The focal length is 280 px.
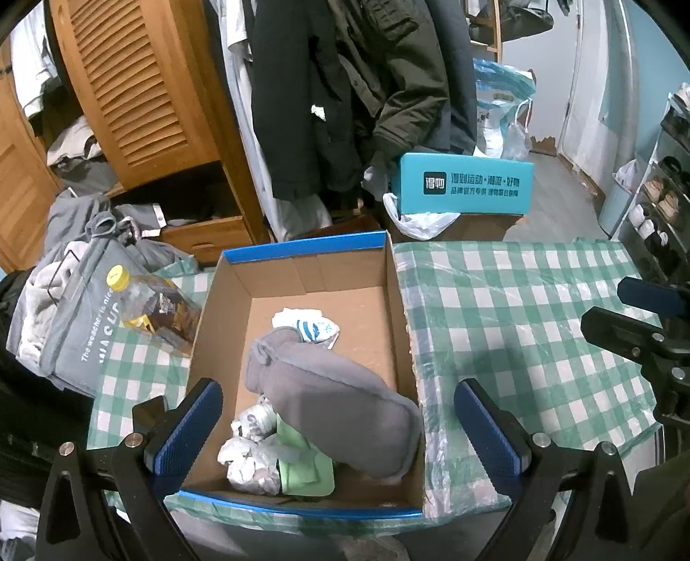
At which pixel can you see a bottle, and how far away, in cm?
[155, 310], 28.4 cm

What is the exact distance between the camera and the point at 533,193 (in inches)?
45.40

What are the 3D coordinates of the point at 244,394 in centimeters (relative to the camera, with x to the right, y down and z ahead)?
(-13.6, 15.3, 33.9)

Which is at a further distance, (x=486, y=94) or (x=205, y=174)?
(x=205, y=174)

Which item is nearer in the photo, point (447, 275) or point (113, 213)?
point (447, 275)

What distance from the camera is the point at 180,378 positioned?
0.366 m

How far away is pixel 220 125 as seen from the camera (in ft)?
1.986

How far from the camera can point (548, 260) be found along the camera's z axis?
421 mm

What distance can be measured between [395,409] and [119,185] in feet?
3.455

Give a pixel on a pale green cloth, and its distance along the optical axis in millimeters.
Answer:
(302,461), 256 millimeters

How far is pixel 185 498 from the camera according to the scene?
237 mm

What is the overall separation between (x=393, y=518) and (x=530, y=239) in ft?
3.702

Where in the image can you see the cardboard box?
(397, 310)

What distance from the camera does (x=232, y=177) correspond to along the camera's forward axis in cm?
70.4

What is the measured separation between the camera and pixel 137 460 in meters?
0.049

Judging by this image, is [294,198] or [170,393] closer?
[170,393]

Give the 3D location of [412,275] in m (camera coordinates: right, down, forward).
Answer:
(0.102, -0.008, 0.415)

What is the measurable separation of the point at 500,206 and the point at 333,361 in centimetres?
55.1

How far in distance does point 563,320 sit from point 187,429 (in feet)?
1.675

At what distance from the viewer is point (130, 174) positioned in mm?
625
